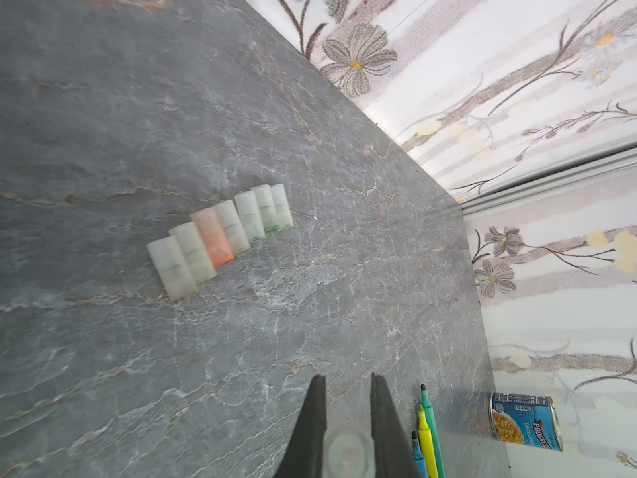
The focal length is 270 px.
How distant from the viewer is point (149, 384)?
158 mm

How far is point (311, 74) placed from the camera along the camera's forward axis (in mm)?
333

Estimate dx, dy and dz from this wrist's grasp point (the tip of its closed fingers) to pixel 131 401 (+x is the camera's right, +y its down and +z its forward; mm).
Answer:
(-106, 28, 57)

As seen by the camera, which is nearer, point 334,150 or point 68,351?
point 68,351

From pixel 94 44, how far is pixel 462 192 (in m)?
0.784

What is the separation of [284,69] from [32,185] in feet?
0.774

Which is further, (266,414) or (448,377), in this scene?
(448,377)

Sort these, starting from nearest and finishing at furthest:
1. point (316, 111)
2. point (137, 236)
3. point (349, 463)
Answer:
point (349, 463)
point (137, 236)
point (316, 111)

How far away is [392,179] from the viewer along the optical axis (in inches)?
17.08

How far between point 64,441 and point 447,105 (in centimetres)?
55.8

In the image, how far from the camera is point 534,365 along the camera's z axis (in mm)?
614

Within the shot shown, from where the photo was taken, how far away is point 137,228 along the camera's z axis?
17.0 cm

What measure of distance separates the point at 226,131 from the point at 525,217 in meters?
0.795

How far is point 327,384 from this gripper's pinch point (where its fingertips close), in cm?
16.6

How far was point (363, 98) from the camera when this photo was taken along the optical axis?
1.417 ft

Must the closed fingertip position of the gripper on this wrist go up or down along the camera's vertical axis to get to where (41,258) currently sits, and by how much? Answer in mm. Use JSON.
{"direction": "up", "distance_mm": 42}

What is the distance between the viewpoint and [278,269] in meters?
0.234

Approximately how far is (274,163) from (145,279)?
0.139 m

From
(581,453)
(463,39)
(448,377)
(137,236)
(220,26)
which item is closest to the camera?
(137,236)

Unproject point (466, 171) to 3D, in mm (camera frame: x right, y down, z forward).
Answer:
(380, -161, 639)

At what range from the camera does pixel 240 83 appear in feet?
0.819

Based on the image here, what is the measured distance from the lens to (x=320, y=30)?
0.340 m

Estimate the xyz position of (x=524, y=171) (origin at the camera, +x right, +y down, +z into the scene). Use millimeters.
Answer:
(554, -169, 653)

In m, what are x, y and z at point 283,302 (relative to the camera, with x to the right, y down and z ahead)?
(-0.028, 0.050, 0.230)

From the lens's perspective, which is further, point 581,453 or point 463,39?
point 581,453

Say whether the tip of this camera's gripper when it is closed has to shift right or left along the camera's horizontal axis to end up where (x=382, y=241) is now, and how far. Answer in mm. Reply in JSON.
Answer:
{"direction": "right", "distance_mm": 81}

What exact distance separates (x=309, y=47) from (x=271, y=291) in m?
0.309
